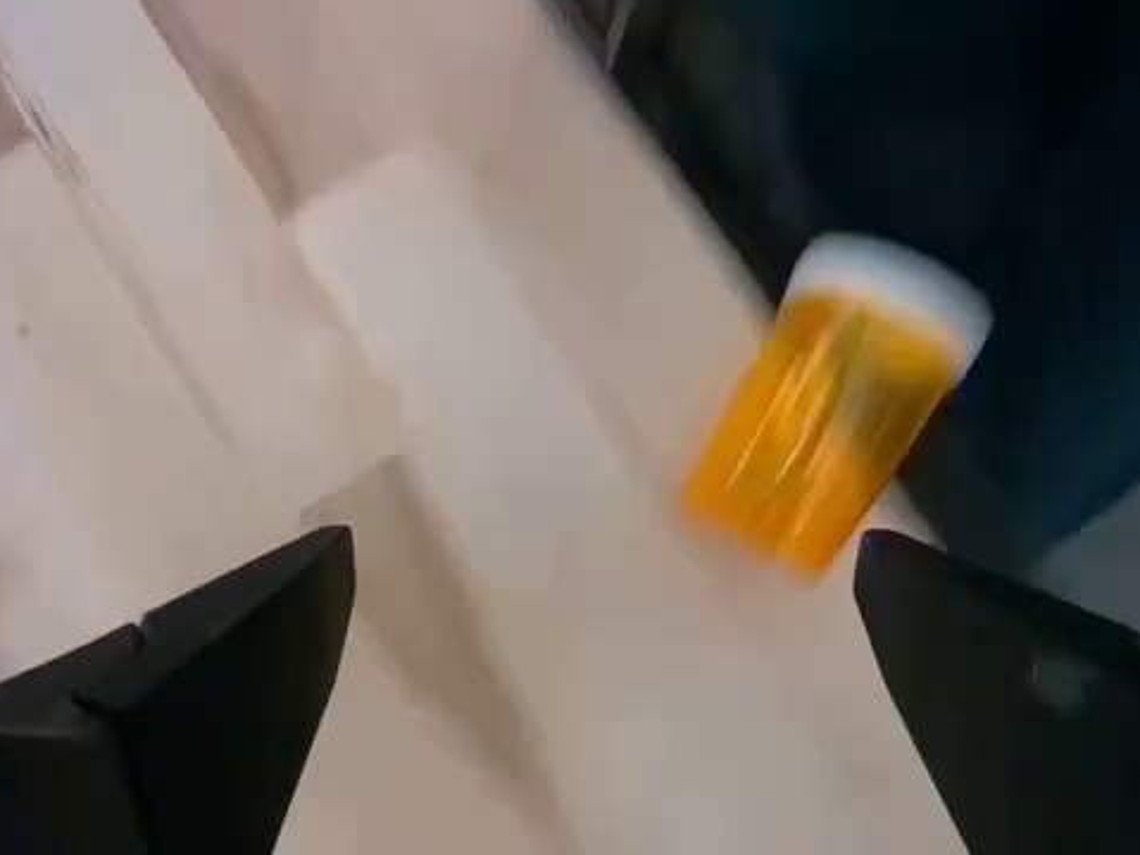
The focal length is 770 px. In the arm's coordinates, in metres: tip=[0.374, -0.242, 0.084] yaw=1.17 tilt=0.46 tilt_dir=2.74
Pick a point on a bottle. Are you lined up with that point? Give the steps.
Bottle: at (831, 408)
Going straight down, the gripper lands at: (591, 544)
Error right in the image ≈ 0.056 m
Error up in the image ≈ 0.032 m
Image right, in the arm's axes = (cos(yaw), sin(yaw)) = (cos(1.17), sin(1.17)) = (0.390, 0.921)
Image up, in the arm's axes = (-sin(yaw), cos(yaw)) = (-0.921, 0.390)
Move = error right · image right + error up · image up = 0.056 · (0.390, 0.921) + 0.032 · (-0.921, 0.390) = (-0.008, 0.064) m
Target = tip + move = (0.374, -0.242) + (-0.008, 0.064) = (0.366, -0.178) m
Length of the move = √((-0.008)² + 0.064²) = 0.064 m
Lined up (within 0.02 m)? 0.064 ≥ 0.02, so no
